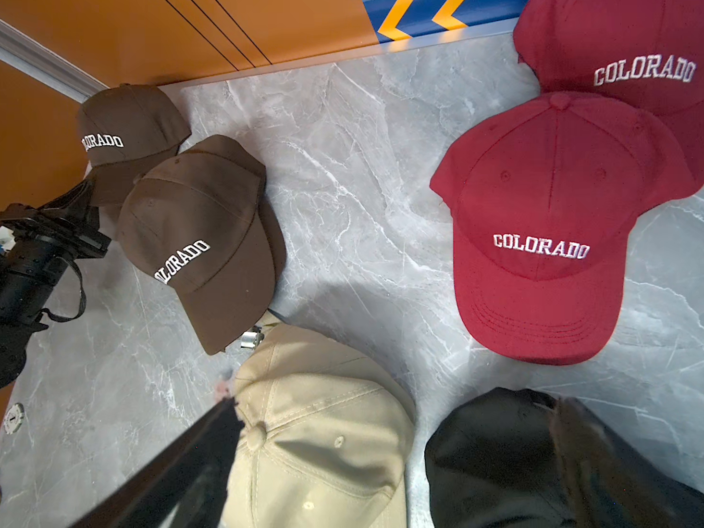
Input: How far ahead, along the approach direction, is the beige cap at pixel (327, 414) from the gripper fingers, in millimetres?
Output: About 108 millimetres along the axis.
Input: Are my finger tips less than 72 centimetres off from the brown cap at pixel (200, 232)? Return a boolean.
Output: True
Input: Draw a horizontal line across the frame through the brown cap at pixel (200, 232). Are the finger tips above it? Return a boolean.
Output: False.
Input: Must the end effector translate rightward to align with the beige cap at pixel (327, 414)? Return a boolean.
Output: False
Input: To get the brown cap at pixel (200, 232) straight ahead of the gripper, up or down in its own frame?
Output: It's down in the gripper's frame.
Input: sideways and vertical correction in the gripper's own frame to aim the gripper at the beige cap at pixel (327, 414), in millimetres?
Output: The gripper should go 56 millimetres left and 149 millimetres down.
